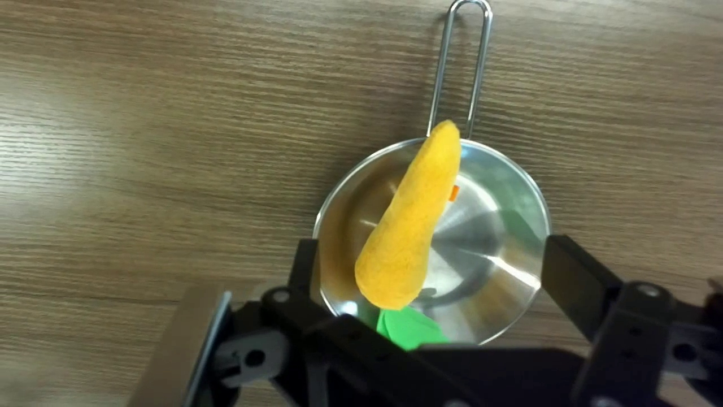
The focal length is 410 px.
the orange carrot plush toy near (411, 223) or the silver pan near (475, 237) farther away:
silver pan
farther of point (578, 347) and point (517, 211):
point (578, 347)
distance from camera to point (125, 319) (m):
0.288
